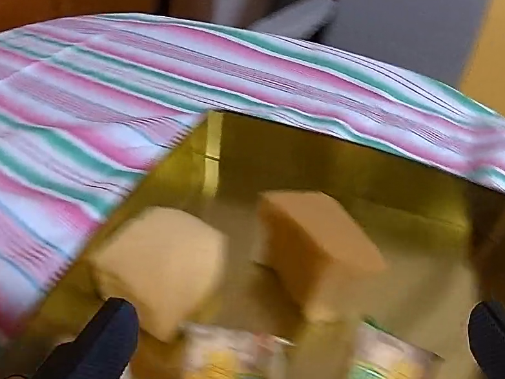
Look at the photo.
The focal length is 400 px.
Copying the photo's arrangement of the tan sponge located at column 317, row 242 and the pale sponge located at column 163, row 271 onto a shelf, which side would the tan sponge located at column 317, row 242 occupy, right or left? right
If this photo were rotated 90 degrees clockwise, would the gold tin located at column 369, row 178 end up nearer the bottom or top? bottom
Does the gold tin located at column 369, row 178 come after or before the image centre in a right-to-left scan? before
